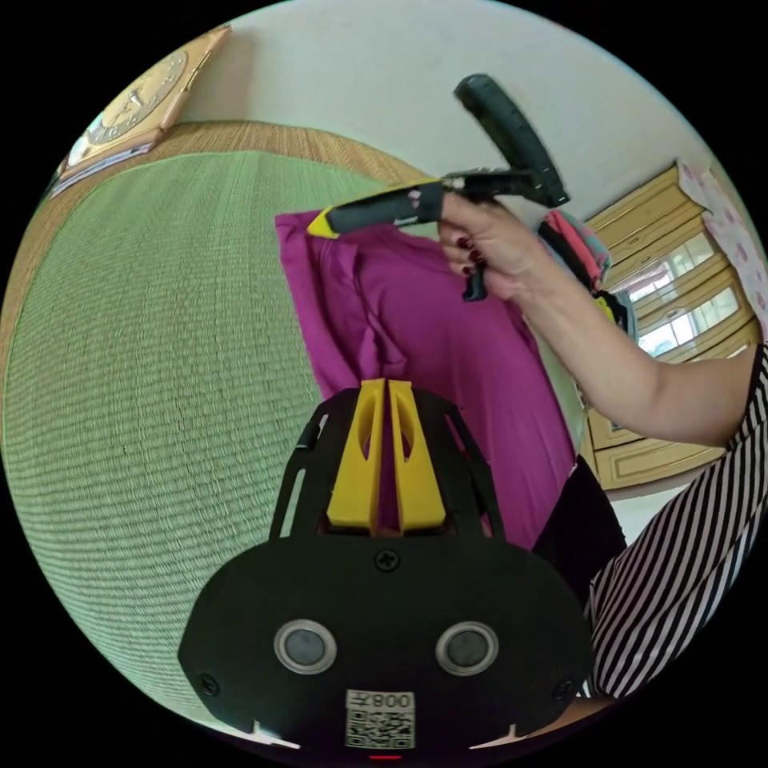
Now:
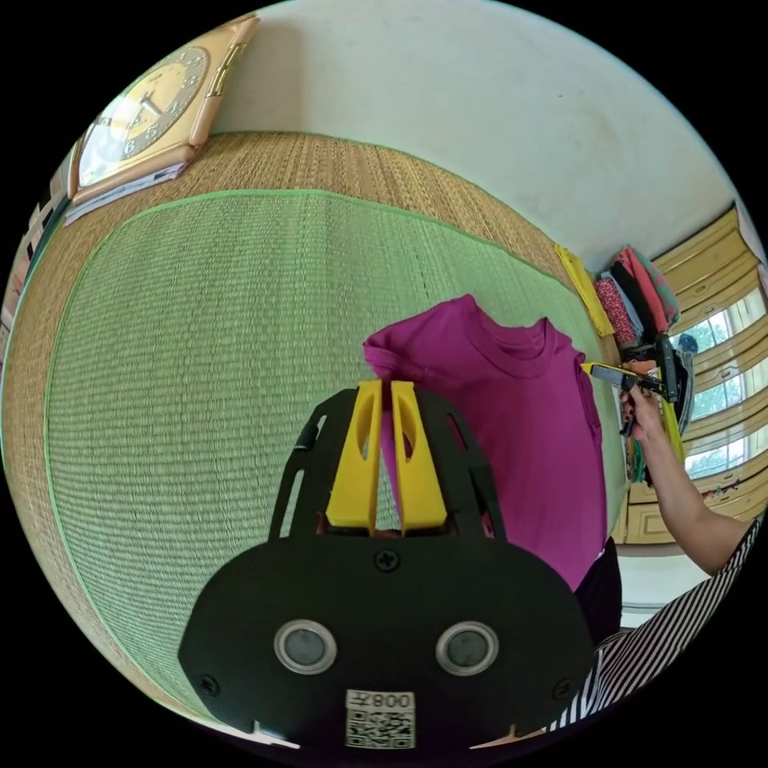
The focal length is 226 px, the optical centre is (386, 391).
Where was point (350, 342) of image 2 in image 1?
[264, 226]
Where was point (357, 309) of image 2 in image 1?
[273, 210]
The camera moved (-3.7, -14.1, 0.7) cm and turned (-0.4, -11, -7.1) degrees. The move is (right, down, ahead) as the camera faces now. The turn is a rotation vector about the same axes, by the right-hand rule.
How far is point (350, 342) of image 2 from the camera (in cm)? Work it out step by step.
Same point in image 1: (264, 226)
Lens distortion: too large to triangulate
Depth ≈ 18.3 cm
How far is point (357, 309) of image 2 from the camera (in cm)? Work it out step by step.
Same point in image 1: (273, 210)
Lens distortion: too large to triangulate
Depth ≈ 19.3 cm
